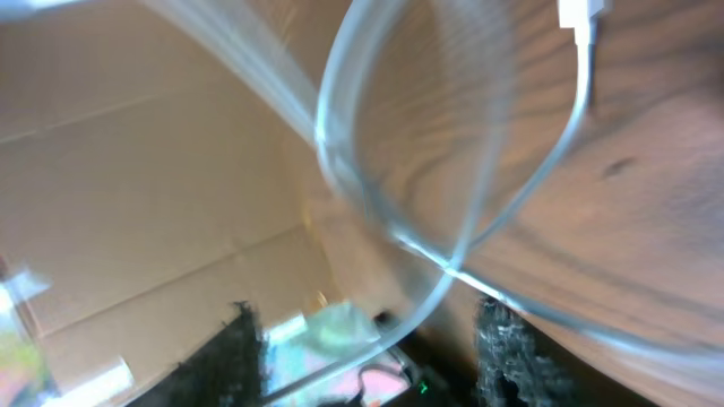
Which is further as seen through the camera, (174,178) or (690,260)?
(174,178)

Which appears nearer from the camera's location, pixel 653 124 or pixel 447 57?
pixel 653 124

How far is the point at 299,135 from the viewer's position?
610 mm

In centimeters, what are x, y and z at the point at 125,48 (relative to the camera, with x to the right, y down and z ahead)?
(-49.0, -32.2, 76.2)

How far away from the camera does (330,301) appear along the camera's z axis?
895 millimetres

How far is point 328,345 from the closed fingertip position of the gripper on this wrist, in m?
0.864

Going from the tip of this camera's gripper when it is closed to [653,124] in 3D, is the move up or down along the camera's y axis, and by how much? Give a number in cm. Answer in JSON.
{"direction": "up", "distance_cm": 5.8}

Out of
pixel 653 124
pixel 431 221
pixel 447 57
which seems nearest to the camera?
pixel 653 124

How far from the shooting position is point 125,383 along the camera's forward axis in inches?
30.17

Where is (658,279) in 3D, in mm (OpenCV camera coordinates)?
(107, 28, 129)

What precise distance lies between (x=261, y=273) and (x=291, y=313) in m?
0.121

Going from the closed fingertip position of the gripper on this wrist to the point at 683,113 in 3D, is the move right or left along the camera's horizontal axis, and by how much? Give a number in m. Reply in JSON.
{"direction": "right", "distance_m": 0.093}

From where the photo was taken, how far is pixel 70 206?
0.740 meters

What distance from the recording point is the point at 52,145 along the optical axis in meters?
0.731

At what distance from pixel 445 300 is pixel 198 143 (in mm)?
683

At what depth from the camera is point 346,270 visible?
68.5 cm

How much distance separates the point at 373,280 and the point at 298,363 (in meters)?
0.469

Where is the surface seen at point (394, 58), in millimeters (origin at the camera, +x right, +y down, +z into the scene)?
(23, -92, 236)

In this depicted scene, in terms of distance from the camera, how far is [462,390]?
32.7 centimetres

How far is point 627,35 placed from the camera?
10.9cm

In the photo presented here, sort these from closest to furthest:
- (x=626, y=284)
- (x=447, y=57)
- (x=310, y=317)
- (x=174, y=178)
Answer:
(x=626, y=284) < (x=447, y=57) < (x=174, y=178) < (x=310, y=317)

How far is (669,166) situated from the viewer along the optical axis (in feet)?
0.368

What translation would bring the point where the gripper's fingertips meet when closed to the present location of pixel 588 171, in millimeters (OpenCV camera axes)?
(88, -46, 44)

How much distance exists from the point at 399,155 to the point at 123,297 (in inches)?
29.58

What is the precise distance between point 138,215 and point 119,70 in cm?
30.6

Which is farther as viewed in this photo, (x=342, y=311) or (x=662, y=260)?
(x=342, y=311)

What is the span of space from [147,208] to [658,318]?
854 millimetres
